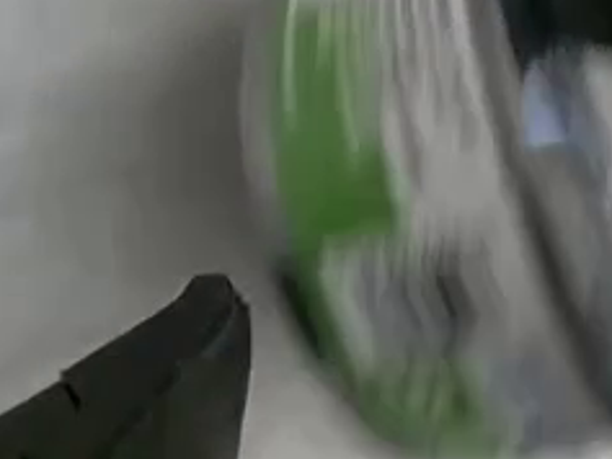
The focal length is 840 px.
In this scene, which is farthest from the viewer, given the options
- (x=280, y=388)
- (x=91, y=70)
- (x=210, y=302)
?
(x=280, y=388)

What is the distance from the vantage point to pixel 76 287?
12.1 centimetres

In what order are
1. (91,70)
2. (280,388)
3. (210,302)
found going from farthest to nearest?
(280,388), (91,70), (210,302)

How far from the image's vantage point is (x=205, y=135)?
0.444ft

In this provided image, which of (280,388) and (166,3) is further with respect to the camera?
(280,388)

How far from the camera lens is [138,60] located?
12.6 centimetres

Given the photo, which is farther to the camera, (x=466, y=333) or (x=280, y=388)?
(x=280, y=388)

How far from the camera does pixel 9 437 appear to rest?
2.65 inches

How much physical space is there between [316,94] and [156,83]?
2.7 cm

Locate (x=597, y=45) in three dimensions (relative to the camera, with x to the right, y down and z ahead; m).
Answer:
(0.055, -0.035, 0.152)

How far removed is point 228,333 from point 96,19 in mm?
55

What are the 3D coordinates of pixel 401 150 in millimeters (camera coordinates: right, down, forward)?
(13, -11, 111)

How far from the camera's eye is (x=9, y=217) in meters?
0.114

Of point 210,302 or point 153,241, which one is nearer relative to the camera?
point 210,302

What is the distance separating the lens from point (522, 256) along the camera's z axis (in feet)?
0.353

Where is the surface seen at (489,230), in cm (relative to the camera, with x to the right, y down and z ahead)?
(2.4, 0.0, 10.8)

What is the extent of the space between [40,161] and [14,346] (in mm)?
25

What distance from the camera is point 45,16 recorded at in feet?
0.379

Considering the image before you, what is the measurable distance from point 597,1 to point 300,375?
8.8cm

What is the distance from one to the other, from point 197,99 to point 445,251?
49 millimetres

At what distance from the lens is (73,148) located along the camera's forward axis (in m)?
0.120

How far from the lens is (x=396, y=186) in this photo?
0.112 meters

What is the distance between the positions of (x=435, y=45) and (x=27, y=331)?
0.067 metres
